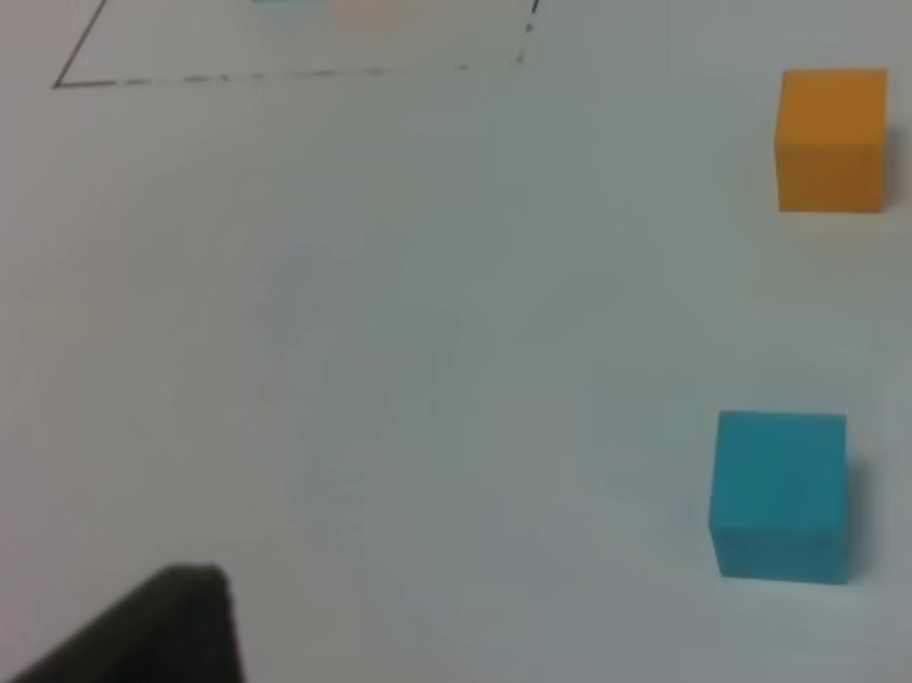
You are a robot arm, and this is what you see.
If the picture were mirrored top-to-bottom, would the orange cube at pixel <833, 140> then sit nearer the top edge than the blue cube at pixel <782, 494>? Format: JSON -> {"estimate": "no"}
Turn the image a quarter turn counterclockwise. Which of the orange cube at pixel <833, 140> or the blue cube at pixel <782, 494> would then be further right? Format: JSON -> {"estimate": "the blue cube"}
If the blue cube at pixel <782, 494> were pushed directly away from the centre of the photo, which way would it move in the image, right or left? Format: JSON -> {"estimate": "right"}
